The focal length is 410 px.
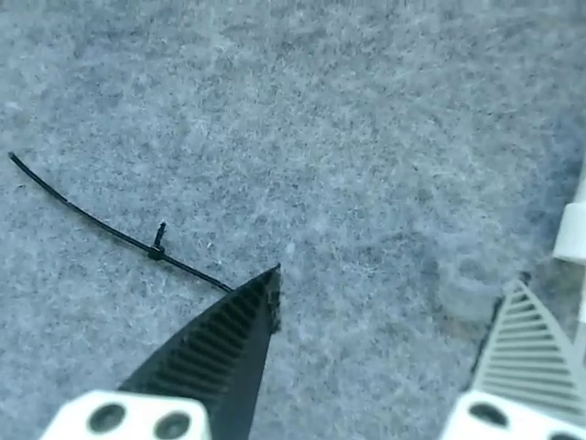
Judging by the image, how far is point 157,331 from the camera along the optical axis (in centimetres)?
15.4

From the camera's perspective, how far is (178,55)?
0.523 feet

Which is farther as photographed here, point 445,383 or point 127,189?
point 127,189

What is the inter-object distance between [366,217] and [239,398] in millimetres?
74

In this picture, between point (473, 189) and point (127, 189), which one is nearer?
point (473, 189)

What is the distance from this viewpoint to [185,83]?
6.22 inches

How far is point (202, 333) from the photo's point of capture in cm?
10.2

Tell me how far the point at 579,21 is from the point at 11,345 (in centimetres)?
23.8

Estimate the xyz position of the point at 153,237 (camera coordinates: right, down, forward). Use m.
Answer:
(-0.053, 0.007, 0.157)

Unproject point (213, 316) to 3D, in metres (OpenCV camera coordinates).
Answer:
(-0.021, 0.025, 0.108)

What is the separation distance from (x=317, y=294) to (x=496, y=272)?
0.193ft

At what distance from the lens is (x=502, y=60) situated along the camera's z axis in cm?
13.8

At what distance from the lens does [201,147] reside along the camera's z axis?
0.509ft

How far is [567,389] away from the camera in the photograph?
79 millimetres

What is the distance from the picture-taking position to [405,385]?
5.41 inches

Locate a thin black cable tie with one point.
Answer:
(120, 234)
